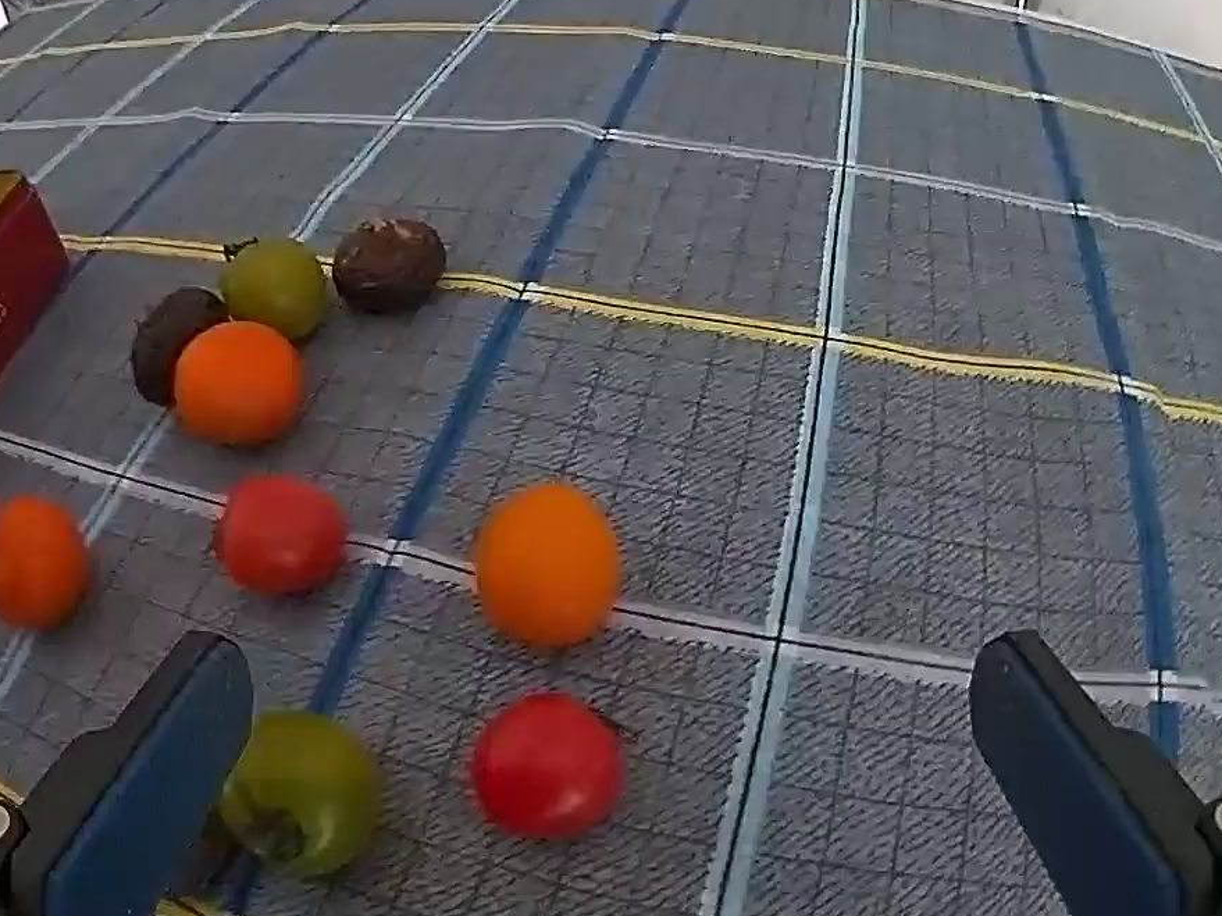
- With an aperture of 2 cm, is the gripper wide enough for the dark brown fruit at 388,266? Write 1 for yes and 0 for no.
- 0
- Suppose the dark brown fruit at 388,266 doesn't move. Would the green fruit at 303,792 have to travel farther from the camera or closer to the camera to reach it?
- farther
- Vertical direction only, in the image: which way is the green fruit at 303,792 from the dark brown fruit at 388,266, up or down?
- down
